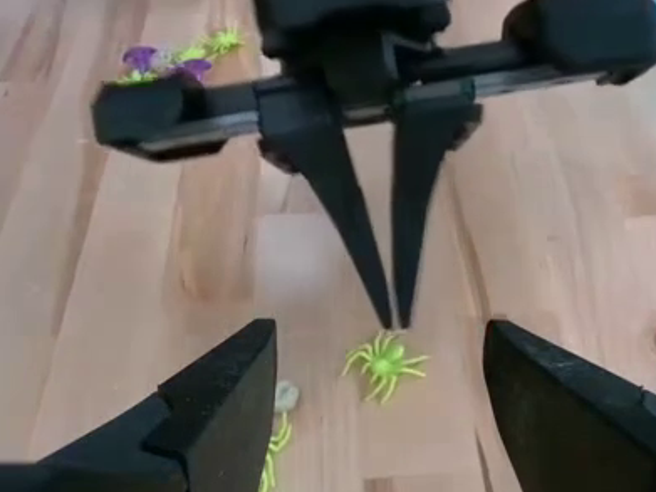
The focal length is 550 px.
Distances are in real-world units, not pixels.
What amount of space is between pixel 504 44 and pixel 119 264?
0.636 feet

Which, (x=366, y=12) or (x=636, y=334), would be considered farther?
(x=636, y=334)

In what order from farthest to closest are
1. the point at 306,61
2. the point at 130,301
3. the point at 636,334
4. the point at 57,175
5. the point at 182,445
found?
the point at 57,175, the point at 130,301, the point at 636,334, the point at 306,61, the point at 182,445

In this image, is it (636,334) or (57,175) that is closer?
(636,334)

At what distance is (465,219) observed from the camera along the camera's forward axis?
263 mm

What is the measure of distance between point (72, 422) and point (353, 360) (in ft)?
0.377

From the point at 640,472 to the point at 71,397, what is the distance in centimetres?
21.9

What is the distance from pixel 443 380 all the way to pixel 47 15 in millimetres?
386

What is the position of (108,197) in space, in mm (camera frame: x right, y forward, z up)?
(-116, 290, 26)

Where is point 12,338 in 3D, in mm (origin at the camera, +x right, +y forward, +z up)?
(-140, 243, -41)

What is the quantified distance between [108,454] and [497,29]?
0.361 m

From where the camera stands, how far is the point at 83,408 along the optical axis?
0.220 meters

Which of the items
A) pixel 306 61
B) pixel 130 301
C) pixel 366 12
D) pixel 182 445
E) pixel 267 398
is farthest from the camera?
pixel 130 301

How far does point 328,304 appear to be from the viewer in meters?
0.241

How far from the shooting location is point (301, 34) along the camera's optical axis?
15.6 centimetres

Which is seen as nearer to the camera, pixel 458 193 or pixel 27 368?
pixel 27 368

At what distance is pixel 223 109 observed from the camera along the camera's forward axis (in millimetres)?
190

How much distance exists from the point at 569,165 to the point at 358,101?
15.0 cm

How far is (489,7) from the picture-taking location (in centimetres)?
36.8

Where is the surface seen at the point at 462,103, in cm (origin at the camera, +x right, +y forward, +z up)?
(4.3, 17.3, 4.5)

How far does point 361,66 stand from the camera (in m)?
0.170

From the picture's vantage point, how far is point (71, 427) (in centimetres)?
21.7

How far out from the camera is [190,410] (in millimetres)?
68
